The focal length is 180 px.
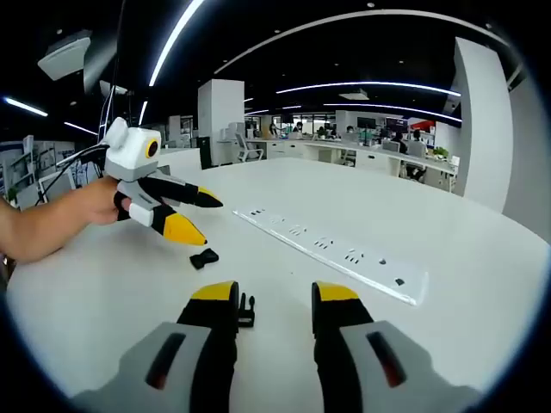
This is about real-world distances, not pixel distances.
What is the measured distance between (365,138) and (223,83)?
12.853 feet

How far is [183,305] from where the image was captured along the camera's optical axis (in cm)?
12.6

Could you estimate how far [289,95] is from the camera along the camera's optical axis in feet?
15.04

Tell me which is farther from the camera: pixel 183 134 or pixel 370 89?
pixel 183 134

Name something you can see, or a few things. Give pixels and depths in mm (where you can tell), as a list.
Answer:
- long white power strip (332, 251): 199 mm
- white table (481, 249)

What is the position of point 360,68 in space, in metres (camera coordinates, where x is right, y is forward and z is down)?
(1.842, 2.753, -2.969)

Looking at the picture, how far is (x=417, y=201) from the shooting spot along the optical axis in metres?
0.34

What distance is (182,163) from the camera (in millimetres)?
1811

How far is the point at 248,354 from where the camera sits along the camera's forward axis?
3.58 inches

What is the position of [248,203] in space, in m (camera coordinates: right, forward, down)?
(-0.050, 0.339, -0.004)

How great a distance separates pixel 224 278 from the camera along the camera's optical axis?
6.37 inches

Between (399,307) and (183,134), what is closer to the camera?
(399,307)

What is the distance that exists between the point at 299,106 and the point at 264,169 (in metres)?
4.84

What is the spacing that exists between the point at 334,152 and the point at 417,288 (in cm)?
308.4

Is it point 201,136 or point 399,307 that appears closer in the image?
point 399,307

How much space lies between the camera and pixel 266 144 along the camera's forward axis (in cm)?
320.3

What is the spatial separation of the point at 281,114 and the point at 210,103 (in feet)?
6.80

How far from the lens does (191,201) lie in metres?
0.26
